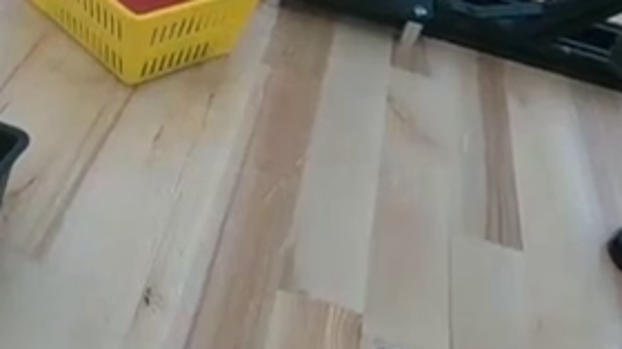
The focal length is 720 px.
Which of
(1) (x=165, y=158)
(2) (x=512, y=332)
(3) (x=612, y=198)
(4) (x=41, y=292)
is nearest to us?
(4) (x=41, y=292)

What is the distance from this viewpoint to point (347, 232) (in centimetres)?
39.7

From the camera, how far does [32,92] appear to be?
0.414m

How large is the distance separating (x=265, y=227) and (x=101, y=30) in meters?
0.160

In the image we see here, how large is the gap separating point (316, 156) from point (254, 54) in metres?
0.107

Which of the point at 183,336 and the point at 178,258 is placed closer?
the point at 183,336

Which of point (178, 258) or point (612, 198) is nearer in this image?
point (178, 258)

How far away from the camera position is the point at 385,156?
0.457 m

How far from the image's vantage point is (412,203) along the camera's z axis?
1.411 ft

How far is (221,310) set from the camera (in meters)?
0.333

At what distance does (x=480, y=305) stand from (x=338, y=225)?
0.085 metres

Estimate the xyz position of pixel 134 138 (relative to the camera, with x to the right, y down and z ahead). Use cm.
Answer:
(-10.2, -2.0, 40.8)

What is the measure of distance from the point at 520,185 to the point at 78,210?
0.273 m

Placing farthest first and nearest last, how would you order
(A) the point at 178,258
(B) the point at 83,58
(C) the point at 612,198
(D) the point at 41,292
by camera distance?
(C) the point at 612,198 > (B) the point at 83,58 > (A) the point at 178,258 > (D) the point at 41,292

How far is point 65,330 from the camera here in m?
0.300

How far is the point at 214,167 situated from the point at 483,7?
0.290 m

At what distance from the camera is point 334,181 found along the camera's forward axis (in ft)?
1.397

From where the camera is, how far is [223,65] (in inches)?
19.13

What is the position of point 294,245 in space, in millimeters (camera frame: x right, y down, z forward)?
(-10, 38, 378)

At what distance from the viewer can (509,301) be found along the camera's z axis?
391 mm

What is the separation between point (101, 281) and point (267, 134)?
0.156m

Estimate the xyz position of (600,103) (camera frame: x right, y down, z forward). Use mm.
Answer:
(212, -51, 577)

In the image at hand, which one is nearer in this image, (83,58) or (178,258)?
(178,258)
